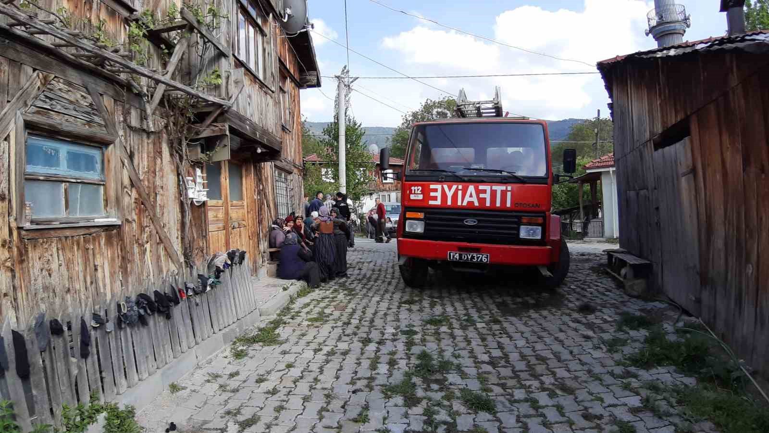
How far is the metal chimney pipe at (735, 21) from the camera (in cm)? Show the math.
Edge pixels: (734, 7), (736, 34)
Physical size ≈ 36.6 cm
Size in the image = √((736 − 734)² + (34 − 7)²) = 27 px
Focal length ≈ 500 px
Depth = focal length × physical size / size in the image = 500 × 36.6 / 27 = 677.8 cm
